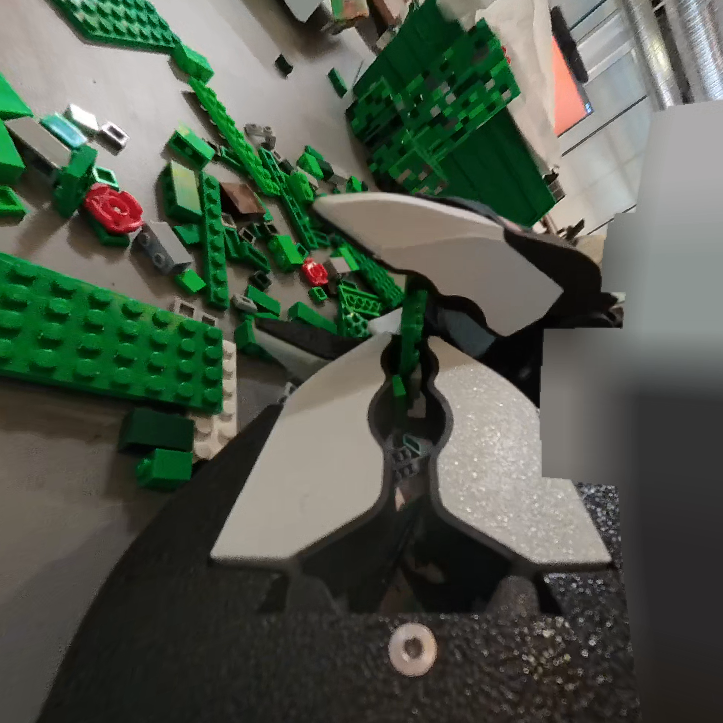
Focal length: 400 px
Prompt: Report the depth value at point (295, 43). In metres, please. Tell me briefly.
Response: 0.392m or so.

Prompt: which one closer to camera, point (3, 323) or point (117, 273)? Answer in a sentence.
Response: Point (3, 323) is closer.

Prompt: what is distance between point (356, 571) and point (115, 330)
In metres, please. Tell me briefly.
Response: Close to 0.095m.

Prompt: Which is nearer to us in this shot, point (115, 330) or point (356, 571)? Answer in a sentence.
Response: That's point (356, 571).

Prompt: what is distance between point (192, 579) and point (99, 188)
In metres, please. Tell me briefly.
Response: About 0.129m, straight-line.

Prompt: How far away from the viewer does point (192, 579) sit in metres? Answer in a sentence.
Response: The camera is 0.063m from point (192, 579).

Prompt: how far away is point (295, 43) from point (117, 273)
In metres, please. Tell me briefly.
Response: approx 0.368m

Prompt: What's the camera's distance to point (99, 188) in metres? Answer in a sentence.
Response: Its depth is about 0.140m.

